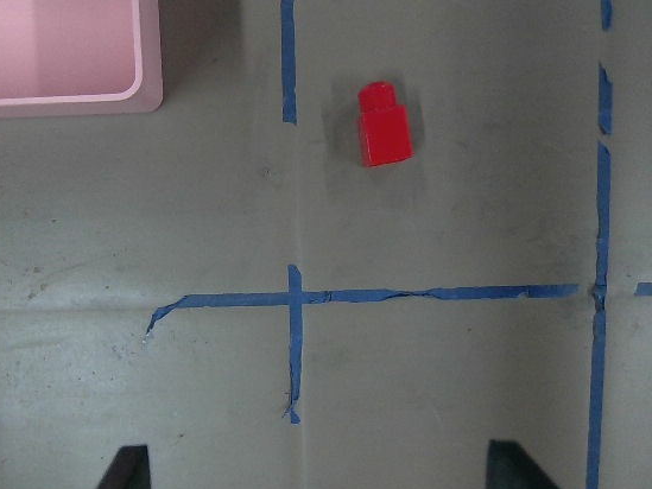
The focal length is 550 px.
Along its longest axis, how long is the red block? Measure in millimeters. Leave out the unit. 60
What's the red block's width? Measure in millimeters. Leave out the unit. 34
I want to know how far the red block is from the camera. Measure in millimeters. Leave out the unit. 387
